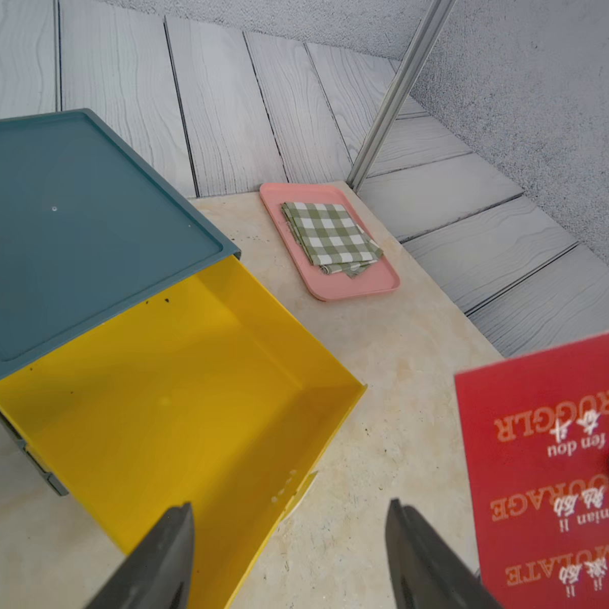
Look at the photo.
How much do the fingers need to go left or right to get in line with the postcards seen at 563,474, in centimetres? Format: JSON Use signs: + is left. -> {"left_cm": -12.6}
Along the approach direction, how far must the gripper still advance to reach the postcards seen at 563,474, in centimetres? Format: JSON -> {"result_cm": 4.5}
